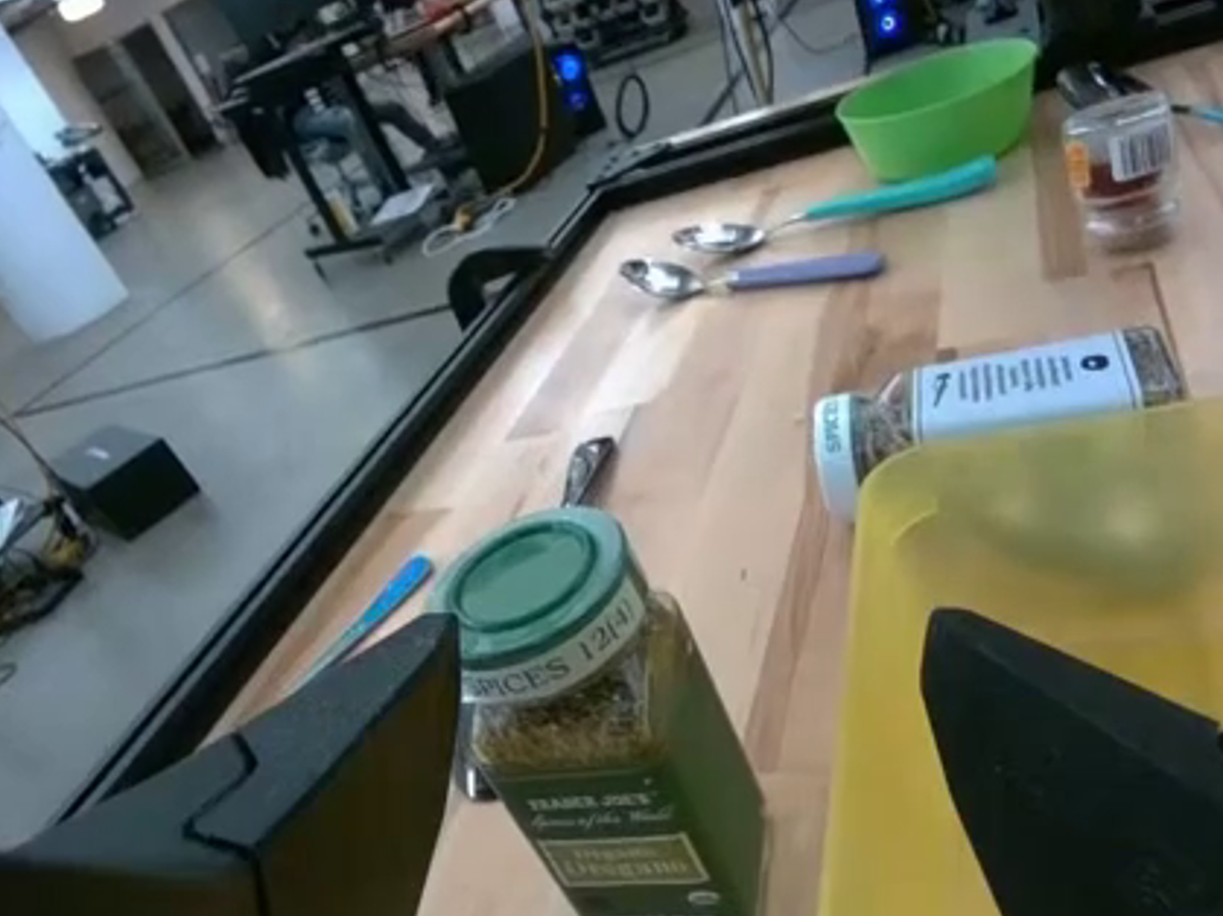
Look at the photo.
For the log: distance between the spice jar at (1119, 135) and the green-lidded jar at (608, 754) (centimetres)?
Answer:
Around 35.2 centimetres
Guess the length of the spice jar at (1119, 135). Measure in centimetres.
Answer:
Around 6.3 centimetres
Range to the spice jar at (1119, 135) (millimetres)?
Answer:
Around 389 millimetres
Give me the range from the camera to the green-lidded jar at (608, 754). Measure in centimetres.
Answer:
Around 19.2 centimetres
